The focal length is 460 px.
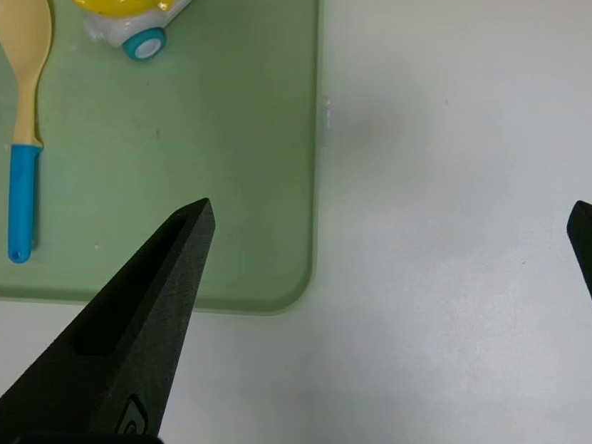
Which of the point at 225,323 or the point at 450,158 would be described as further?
the point at 225,323

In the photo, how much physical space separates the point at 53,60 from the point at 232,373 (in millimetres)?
241

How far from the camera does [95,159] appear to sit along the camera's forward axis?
1.075 ft

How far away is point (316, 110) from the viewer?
0.970ft

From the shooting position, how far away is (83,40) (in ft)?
1.062

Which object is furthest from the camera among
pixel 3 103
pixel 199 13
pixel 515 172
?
pixel 3 103

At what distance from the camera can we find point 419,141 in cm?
28.8

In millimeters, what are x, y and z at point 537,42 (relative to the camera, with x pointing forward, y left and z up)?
(271, -148, 111)

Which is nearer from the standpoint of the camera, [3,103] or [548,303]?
[548,303]

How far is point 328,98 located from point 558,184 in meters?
0.155

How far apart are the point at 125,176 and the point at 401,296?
200 mm

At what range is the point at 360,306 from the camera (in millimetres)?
301

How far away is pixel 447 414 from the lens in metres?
0.295

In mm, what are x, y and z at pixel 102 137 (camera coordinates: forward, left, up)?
(326, 128, 56)

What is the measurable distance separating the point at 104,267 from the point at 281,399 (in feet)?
0.497

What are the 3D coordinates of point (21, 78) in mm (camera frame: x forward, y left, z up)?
(328, 179, 94)

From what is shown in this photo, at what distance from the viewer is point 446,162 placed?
285 millimetres

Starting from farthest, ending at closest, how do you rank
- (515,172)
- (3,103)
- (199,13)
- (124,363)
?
(3,103) > (199,13) > (515,172) > (124,363)

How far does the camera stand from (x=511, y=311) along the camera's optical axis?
0.283 metres

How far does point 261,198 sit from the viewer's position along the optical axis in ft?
1.011

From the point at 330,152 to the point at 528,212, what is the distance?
0.131 metres

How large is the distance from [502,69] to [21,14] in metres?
0.309

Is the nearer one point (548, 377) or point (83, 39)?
point (548, 377)
